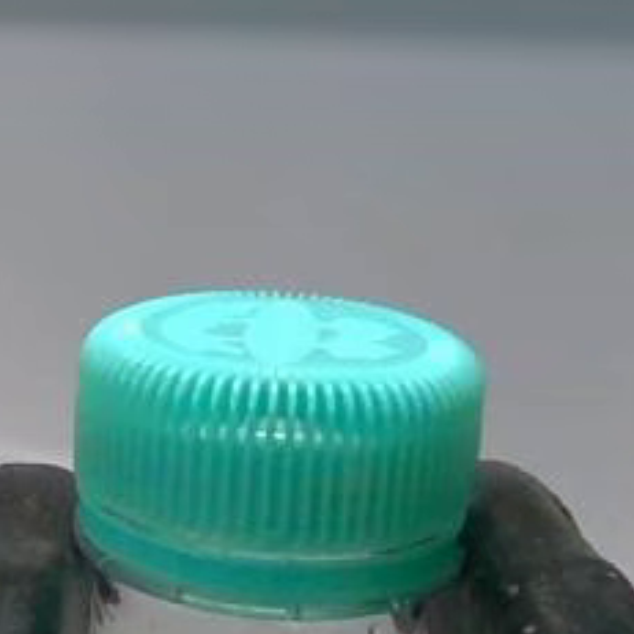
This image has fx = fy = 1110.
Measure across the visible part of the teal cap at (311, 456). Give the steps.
Real span ≈ 2.9 cm
Endpoints: (75, 439), (472, 468)
Apparent span = √((472 − 75)² + (468 − 439)²) = 398 px
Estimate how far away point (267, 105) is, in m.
0.228
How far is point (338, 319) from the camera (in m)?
0.088
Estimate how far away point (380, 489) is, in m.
0.073
